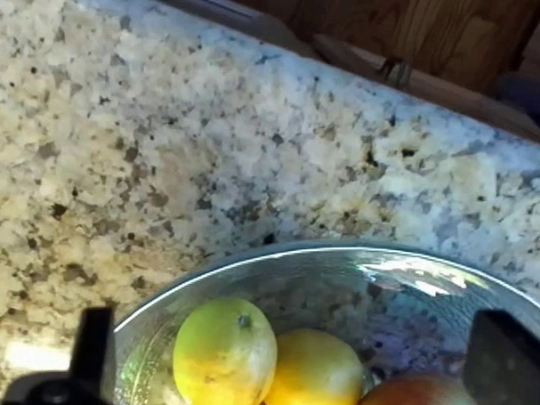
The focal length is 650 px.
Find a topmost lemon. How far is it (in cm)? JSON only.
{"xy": [226, 338], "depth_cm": 33.6}
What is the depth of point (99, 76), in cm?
35.8
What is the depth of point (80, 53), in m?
0.35
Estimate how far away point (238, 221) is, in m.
0.39
